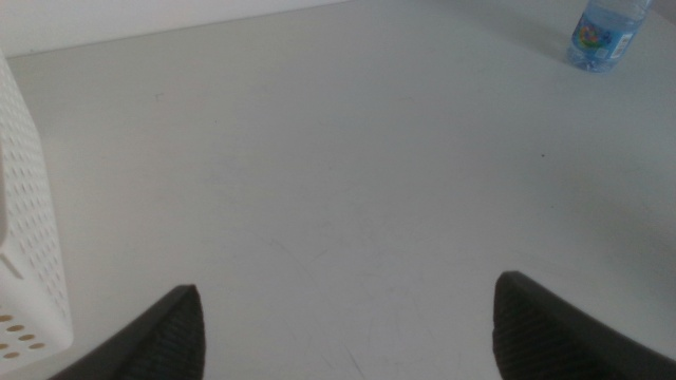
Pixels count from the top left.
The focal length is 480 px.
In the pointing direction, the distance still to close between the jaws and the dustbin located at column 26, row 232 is one hundred seventy-eight millimetres.
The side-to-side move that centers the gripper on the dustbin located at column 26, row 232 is two hundred three millimetres to the left.
